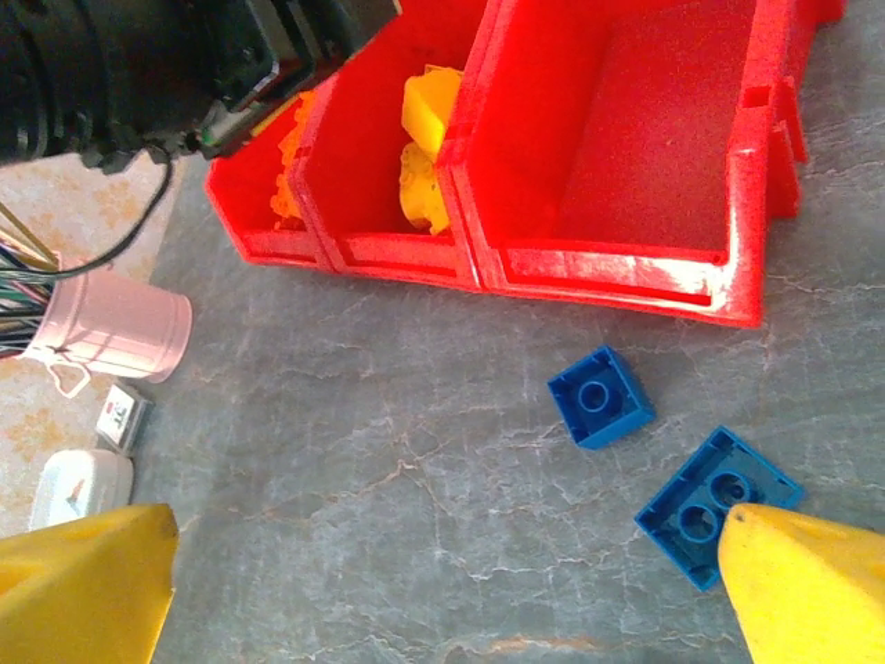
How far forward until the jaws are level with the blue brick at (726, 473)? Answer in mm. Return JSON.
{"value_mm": 79}
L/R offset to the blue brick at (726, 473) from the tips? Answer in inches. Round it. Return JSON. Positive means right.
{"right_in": 4}
